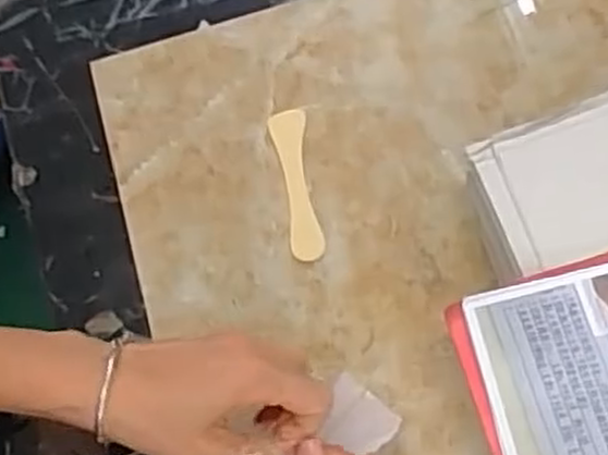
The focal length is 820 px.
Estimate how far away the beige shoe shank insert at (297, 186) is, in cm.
74.3
